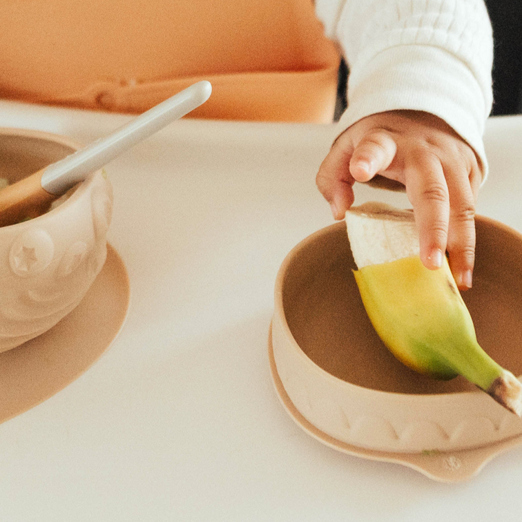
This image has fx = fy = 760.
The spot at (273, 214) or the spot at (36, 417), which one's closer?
spot at (36, 417)
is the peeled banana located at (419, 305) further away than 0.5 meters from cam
no
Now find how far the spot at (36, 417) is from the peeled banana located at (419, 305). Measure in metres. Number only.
0.147
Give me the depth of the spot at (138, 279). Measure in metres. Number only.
0.344
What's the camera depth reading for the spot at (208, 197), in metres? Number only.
0.378
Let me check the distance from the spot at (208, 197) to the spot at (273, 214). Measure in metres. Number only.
0.035
